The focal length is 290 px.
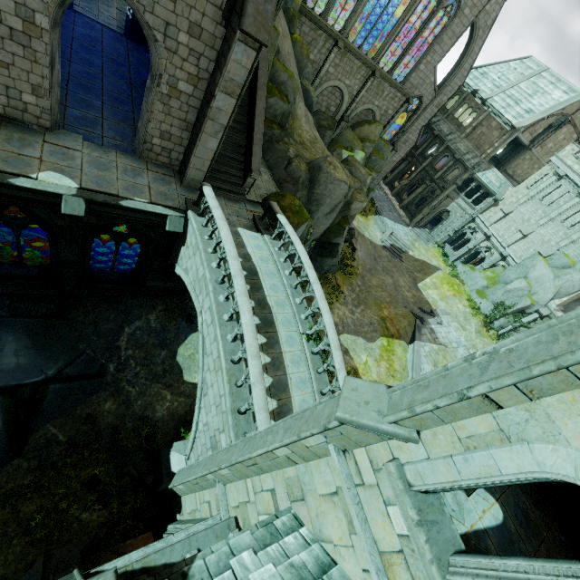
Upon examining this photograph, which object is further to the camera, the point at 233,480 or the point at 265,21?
the point at 265,21

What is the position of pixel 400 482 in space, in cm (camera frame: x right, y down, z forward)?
(133, 232, 349)

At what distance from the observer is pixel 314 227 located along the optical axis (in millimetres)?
19172

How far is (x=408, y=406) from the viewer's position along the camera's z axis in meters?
3.47

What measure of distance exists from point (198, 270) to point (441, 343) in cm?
2471

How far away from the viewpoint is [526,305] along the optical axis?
1241 inches

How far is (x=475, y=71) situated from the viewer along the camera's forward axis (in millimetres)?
37469

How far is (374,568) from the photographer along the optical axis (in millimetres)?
3711

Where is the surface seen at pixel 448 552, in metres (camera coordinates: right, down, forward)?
(1.81, 3.00, 3.31)

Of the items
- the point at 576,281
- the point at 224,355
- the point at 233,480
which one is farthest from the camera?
the point at 576,281

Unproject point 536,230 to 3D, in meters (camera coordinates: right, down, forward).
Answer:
(28.00, -6.75, 33.00)

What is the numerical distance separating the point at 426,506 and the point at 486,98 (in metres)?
46.1

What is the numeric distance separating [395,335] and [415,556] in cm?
2300

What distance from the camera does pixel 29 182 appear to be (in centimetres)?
877

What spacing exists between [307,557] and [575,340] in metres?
4.68

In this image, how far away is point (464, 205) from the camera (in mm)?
37812

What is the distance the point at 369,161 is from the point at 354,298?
52.7 ft

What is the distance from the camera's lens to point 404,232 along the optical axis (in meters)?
38.2

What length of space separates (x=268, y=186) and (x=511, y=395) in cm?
1523

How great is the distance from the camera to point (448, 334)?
28672 mm

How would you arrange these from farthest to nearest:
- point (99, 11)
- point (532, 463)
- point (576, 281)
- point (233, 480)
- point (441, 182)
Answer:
point (441, 182) > point (576, 281) > point (99, 11) > point (233, 480) > point (532, 463)

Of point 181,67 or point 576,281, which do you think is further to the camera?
point 576,281

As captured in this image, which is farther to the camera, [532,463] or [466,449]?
[466,449]
